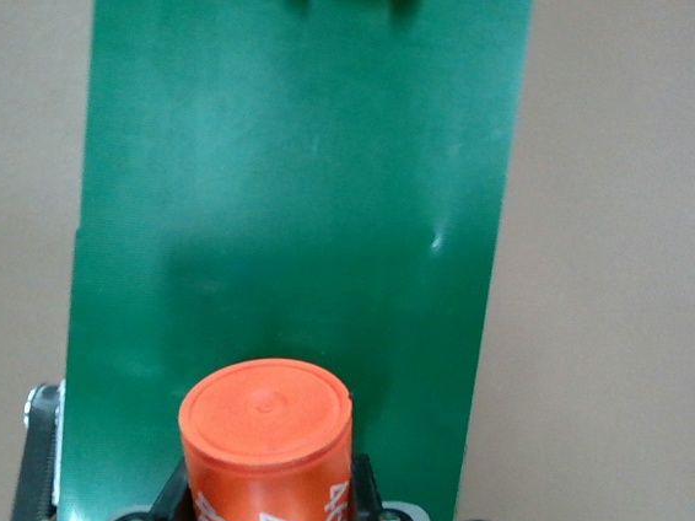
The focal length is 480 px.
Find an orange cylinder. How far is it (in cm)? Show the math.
Pixel: (265, 424)
Edges: (189, 474), (349, 474)
Size in the image = 349 - 189 = 160 px
Real size ≈ 4.1 cm
Depth = focal length · real size / size in the image = 480 · 4.1 / 160 = 12.3 cm
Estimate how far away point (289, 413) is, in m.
0.121
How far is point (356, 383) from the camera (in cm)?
17.5
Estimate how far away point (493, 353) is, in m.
0.252
